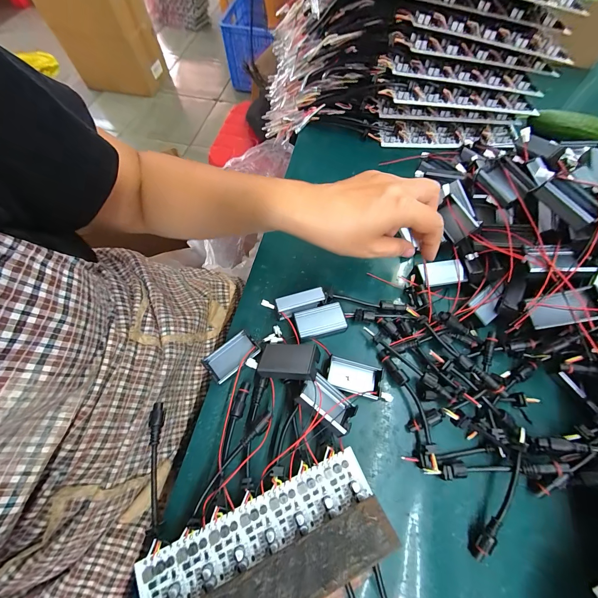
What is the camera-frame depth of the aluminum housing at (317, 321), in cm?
28.2
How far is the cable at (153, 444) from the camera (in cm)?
22.2
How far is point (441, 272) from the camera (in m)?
0.30
